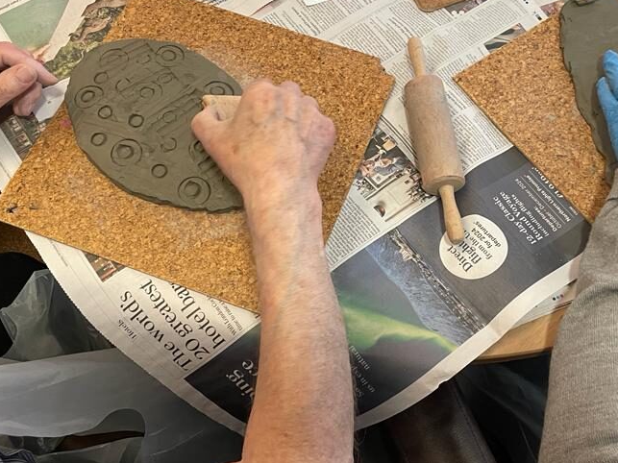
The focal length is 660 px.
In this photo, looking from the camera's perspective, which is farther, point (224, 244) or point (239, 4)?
point (239, 4)

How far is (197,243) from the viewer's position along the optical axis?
805mm

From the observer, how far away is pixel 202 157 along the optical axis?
2.74 feet

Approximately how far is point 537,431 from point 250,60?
674 mm

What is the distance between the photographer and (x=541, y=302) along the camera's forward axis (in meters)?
0.77

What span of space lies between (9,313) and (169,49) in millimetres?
443

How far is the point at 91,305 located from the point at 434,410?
0.43m

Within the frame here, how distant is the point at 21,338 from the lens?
3.19ft

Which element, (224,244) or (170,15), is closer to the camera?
(224,244)

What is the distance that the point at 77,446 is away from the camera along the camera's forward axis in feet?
3.13

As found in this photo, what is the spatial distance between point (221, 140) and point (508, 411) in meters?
0.60

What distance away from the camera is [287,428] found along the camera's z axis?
2.13 feet

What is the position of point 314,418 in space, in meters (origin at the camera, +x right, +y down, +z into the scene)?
(0.01, 0.18, 0.65)

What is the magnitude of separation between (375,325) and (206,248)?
0.22 meters

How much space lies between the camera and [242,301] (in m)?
0.78

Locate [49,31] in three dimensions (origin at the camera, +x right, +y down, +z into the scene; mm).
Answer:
(-369, -286, 950)

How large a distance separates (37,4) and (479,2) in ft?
2.13

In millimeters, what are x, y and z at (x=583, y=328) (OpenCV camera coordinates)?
(295, 105, 692)

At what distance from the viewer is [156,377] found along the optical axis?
805mm

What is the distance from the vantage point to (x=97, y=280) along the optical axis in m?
0.80

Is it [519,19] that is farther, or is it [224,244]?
[519,19]
